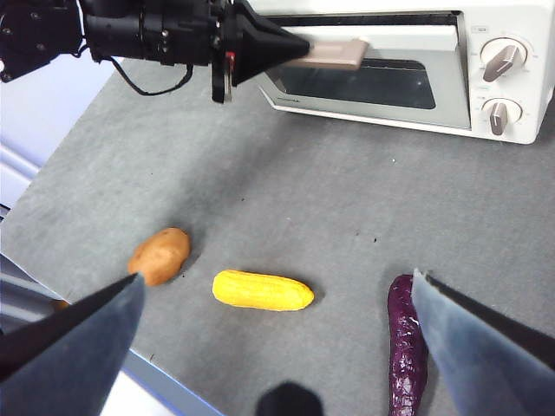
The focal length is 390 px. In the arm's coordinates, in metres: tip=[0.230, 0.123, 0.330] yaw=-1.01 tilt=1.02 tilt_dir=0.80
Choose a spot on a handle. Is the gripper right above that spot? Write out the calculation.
Handle: pixel (335, 54)
Where the gripper would land: (395, 406)
Offset right in the picture ~ 0.009 m (as if seen from straight overhead; perspective puts the point's pixel left of the landing spot)
Offset up in the picture ~ 0.285 m
Picture right, in the arm's axes = (cos(yaw), sin(yaw)) = (cos(-1.01), sin(-1.01)) = (0.532, -0.847)
Picture up, in the arm's axes = (-sin(yaw), cos(yaw)) = (0.847, 0.532)
Move = offset right * picture right + offset up * picture up = 0.009 * (0.532, -0.847) + 0.285 * (0.847, 0.532) = (0.246, 0.144) m
Target = tip + move = (0.230, 0.123) + (0.246, 0.144) = (0.476, 0.267) m
Distance to move = sqrt(0.246**2 + 0.144**2) = 0.285 m
Lined up (within 0.02 m)? 0.285 >= 0.02, so no
